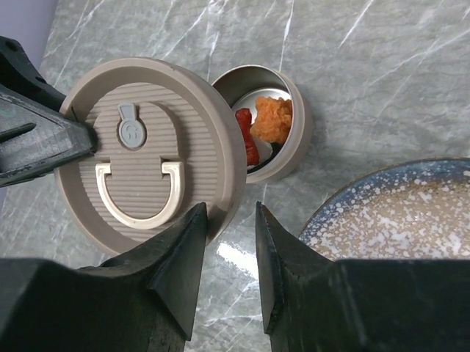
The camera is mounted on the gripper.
depth to the speckled plate: 9.4 inches
farther one between the handle located at column 172, row 168 and the food located at column 272, row 126: The food
the food located at column 272, row 126 width across: 1.2 inches
